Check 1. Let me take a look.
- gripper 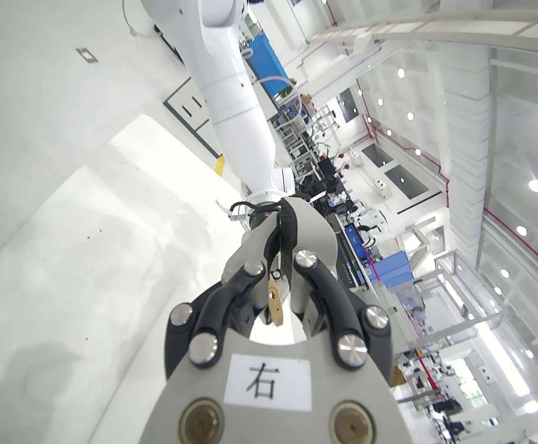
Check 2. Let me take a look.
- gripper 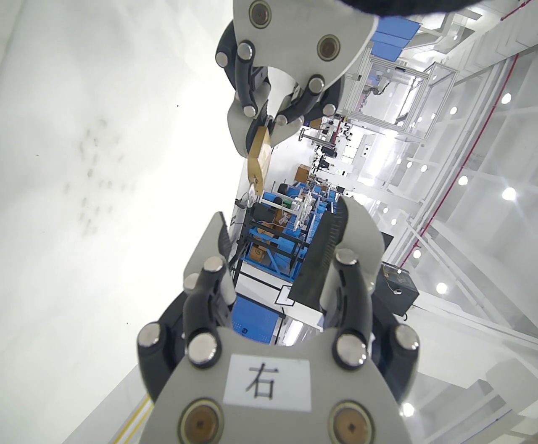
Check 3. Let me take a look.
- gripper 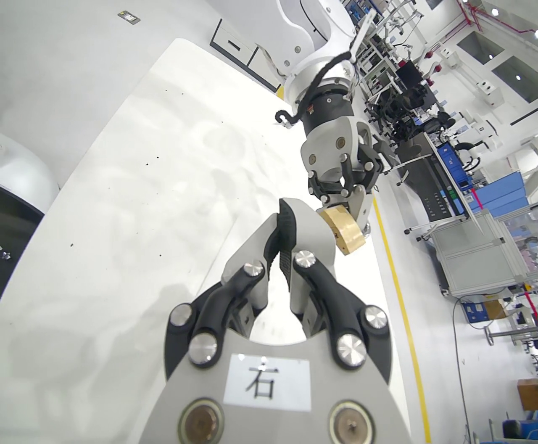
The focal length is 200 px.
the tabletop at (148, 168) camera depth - 0.28 m
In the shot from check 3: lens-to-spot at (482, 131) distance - 2.89 m
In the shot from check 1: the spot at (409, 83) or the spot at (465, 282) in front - The spot at (465, 282)
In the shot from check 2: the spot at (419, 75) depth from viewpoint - 2.29 m
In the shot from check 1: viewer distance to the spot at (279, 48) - 5.32 m
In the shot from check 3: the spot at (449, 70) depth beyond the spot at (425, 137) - 1.69 m
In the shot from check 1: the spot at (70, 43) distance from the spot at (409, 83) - 5.33 m
